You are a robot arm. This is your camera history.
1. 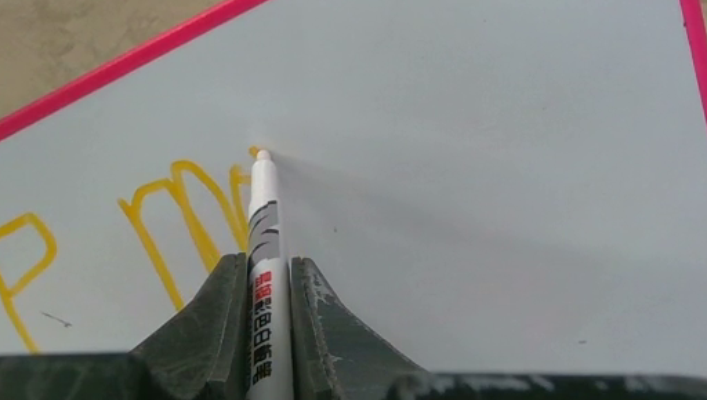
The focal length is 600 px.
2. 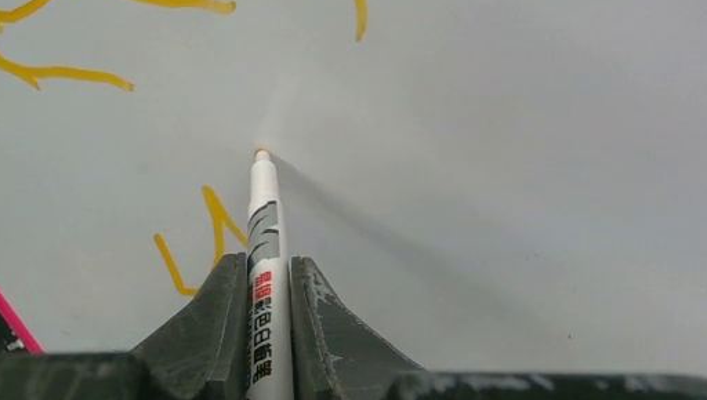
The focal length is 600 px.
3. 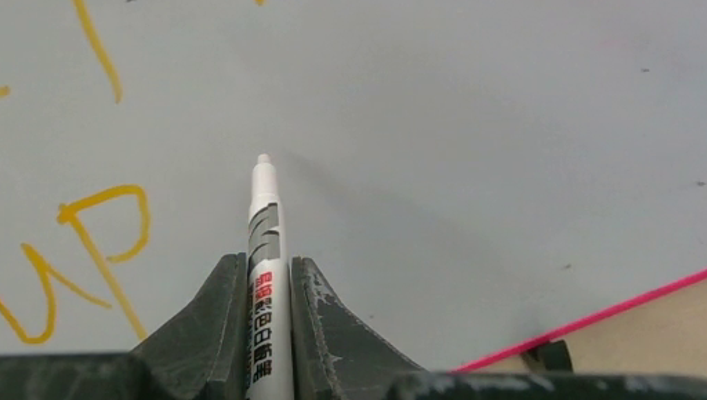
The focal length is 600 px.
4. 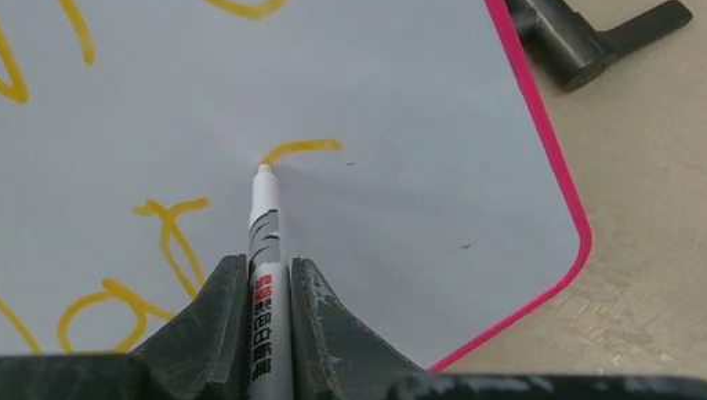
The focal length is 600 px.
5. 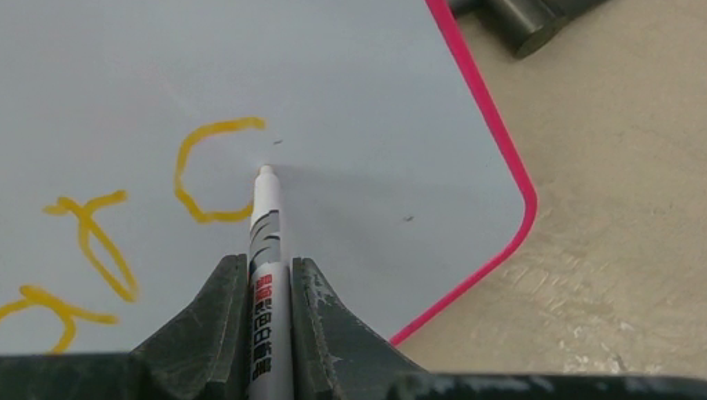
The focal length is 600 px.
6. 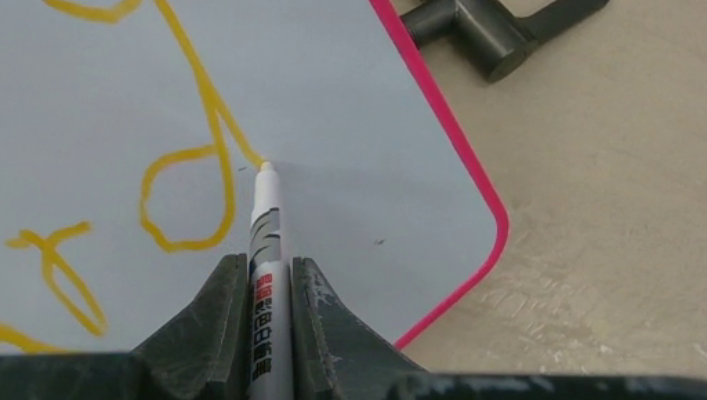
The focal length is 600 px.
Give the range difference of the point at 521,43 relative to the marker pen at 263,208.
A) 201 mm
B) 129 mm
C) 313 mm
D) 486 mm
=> B) 129 mm
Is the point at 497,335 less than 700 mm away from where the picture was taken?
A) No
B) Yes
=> B) Yes
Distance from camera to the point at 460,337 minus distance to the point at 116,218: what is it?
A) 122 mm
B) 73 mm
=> A) 122 mm
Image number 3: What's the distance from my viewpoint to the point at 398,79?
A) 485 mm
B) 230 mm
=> B) 230 mm
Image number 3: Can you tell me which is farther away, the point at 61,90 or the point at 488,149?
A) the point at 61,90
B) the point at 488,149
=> B) the point at 488,149
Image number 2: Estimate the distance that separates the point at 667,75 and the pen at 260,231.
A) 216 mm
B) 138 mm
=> B) 138 mm
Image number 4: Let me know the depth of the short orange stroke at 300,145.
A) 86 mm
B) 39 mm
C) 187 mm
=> C) 187 mm
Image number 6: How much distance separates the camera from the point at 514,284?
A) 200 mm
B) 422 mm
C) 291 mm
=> C) 291 mm
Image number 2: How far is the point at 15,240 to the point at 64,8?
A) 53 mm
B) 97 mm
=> B) 97 mm
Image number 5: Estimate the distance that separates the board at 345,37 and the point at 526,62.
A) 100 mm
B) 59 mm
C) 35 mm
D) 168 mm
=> D) 168 mm
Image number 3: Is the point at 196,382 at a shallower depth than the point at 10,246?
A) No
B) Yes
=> B) Yes
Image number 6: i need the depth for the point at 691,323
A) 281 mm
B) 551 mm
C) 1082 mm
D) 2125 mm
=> A) 281 mm
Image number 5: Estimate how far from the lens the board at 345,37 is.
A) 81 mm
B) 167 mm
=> B) 167 mm
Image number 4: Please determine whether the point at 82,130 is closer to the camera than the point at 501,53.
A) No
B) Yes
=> B) Yes
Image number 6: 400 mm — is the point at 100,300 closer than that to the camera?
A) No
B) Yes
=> B) Yes
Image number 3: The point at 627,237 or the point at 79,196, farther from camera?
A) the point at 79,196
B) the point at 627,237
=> B) the point at 627,237
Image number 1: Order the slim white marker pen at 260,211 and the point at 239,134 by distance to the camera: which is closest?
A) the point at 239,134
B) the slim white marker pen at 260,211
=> B) the slim white marker pen at 260,211
